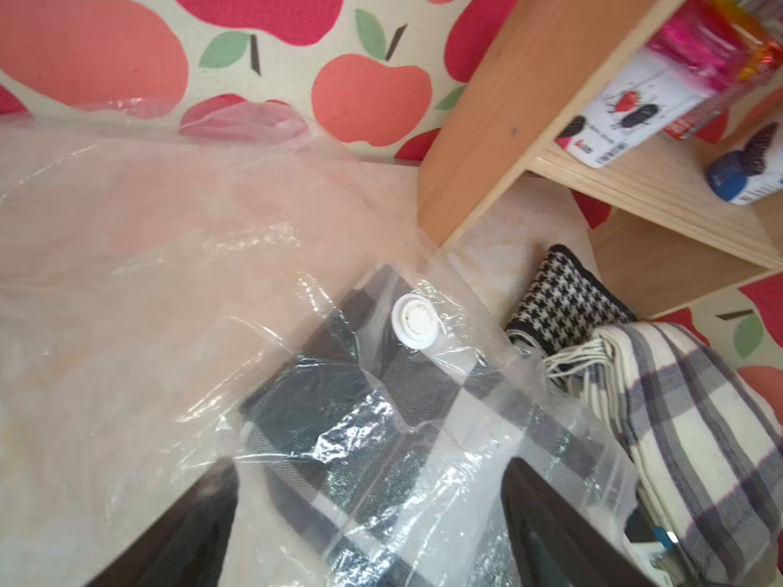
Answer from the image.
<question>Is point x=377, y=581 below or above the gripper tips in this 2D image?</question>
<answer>Point x=377, y=581 appears below the gripper tips in the 2D image.</answer>
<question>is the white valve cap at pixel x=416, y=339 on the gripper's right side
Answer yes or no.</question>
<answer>yes</answer>
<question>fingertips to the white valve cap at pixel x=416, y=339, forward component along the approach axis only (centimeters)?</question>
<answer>23.1 cm ahead.</answer>
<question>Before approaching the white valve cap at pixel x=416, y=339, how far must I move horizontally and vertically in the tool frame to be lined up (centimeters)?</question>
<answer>It's 4.6 cm to the right and 11.9 cm down in the gripper's frame.</answer>
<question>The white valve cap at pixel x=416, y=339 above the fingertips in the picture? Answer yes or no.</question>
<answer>Yes.</answer>
